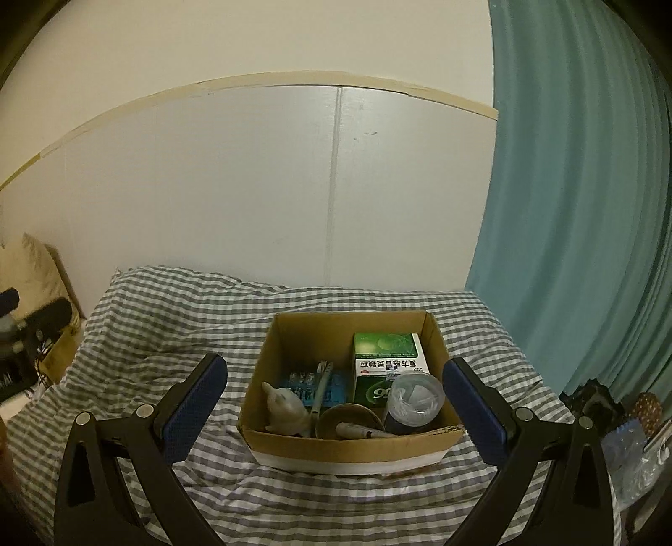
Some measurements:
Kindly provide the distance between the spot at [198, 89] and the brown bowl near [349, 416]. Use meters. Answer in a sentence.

The brown bowl near [349, 416] lies at a distance from the spot at [198, 89] of about 0.585 m.

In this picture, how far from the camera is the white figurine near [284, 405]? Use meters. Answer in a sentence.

The range from the camera to the white figurine near [284, 405] is 0.238 m.

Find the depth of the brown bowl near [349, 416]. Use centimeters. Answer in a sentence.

The camera is separated from the brown bowl near [349, 416] by 28.2 cm.

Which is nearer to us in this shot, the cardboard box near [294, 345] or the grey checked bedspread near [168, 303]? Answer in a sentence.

From the camera's viewpoint, the closer of the cardboard box near [294, 345] and the grey checked bedspread near [168, 303] is the cardboard box.

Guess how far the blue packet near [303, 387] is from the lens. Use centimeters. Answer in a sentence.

The range from the camera to the blue packet near [303, 387] is 33.5 cm.

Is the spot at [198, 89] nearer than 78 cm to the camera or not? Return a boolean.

true

